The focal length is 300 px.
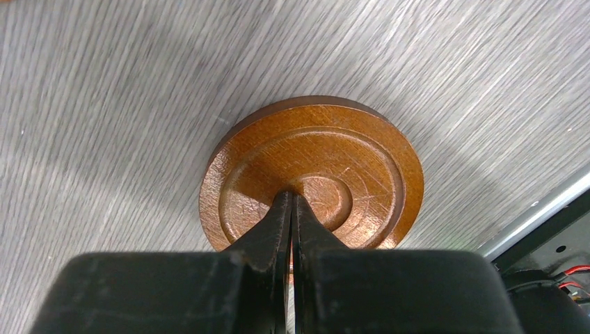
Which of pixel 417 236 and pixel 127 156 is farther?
pixel 417 236

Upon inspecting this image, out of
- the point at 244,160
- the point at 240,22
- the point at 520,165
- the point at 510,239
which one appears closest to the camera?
the point at 240,22

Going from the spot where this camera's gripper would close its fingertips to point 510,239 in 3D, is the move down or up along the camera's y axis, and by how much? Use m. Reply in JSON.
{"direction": "down", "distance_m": 0.029}

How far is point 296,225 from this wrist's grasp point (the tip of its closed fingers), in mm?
47

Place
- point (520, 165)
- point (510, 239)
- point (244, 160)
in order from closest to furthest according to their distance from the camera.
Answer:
point (244, 160)
point (520, 165)
point (510, 239)

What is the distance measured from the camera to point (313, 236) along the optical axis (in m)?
0.092

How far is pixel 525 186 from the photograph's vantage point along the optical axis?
17.0 cm

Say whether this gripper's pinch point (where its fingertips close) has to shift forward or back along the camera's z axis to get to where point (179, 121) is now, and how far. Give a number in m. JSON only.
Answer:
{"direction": "back", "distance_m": 0.020}

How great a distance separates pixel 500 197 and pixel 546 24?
0.301ft

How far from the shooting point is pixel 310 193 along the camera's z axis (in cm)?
14.4

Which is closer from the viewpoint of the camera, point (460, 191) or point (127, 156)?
point (127, 156)

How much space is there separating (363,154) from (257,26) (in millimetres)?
68

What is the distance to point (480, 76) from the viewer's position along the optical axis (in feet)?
0.435

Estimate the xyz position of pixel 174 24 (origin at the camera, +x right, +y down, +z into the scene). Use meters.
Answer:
(-0.045, -0.053, 0.110)

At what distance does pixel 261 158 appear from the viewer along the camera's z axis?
0.438 feet

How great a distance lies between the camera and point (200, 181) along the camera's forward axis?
14.6 cm

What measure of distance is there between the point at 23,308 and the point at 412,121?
246 mm

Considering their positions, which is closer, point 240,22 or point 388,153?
point 240,22

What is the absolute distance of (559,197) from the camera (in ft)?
0.582

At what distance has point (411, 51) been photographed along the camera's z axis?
0.406 ft

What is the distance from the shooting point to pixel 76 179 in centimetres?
13.9

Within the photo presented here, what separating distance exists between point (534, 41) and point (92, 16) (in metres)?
0.176

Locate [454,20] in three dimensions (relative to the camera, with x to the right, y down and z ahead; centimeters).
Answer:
(6.3, -5.9, 11.9)

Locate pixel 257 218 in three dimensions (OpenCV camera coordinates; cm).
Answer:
(-1.9, 2.5, 14.8)

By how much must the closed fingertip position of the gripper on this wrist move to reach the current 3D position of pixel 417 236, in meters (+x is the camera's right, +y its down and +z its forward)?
(0.076, 0.025, 0.032)

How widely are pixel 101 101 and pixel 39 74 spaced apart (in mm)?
22

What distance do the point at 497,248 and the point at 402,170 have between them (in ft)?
0.370
